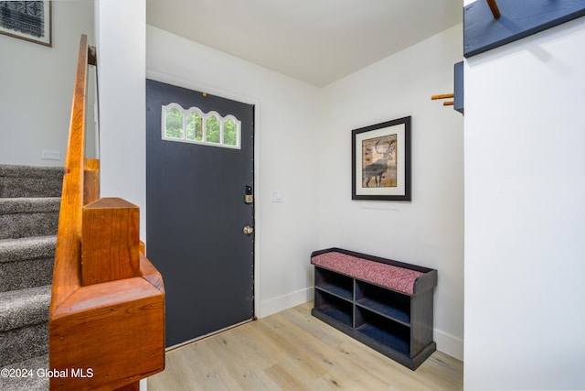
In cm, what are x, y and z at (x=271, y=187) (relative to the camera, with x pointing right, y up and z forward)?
(-22, 8, 260)

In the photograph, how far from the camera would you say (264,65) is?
2529mm

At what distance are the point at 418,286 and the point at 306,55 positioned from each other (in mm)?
2107

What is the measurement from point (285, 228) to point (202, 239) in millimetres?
880

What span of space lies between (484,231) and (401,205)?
1437mm

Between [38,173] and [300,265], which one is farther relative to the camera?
[300,265]

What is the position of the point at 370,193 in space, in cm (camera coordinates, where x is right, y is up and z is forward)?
(75, 2, 248)

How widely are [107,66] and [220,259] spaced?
5.28 ft

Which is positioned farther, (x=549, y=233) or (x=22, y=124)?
(x=22, y=124)

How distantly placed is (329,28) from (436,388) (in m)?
2.57

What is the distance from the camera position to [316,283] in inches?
101

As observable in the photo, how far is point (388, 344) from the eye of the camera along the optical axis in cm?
196

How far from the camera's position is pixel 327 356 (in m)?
1.92

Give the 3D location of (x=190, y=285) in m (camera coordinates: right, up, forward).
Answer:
(-0.83, -0.73, 2.10)

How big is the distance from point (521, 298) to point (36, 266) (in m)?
1.84

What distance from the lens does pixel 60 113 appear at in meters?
2.44

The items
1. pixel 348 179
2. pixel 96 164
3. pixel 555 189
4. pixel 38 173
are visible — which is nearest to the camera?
pixel 555 189

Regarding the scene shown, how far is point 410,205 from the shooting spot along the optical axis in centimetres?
220

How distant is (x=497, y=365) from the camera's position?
32.8 inches

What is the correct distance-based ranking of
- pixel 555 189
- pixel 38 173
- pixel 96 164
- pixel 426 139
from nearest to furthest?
pixel 555 189, pixel 96 164, pixel 38 173, pixel 426 139

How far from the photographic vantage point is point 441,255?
6.59ft

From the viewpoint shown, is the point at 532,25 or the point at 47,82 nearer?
the point at 532,25

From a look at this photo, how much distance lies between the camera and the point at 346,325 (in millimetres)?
2223
